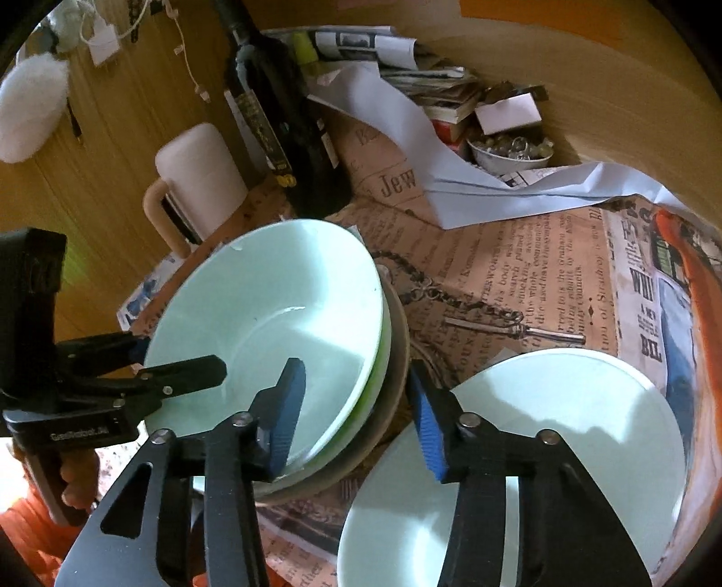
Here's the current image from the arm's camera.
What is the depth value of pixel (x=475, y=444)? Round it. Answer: 6 cm
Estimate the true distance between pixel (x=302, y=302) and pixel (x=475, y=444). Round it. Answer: 13 cm
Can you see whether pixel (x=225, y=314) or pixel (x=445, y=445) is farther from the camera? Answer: pixel (x=225, y=314)
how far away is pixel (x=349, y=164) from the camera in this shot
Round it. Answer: 26 cm
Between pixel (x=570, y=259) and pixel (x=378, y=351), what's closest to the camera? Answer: pixel (x=378, y=351)
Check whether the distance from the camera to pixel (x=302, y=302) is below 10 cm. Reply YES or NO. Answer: NO
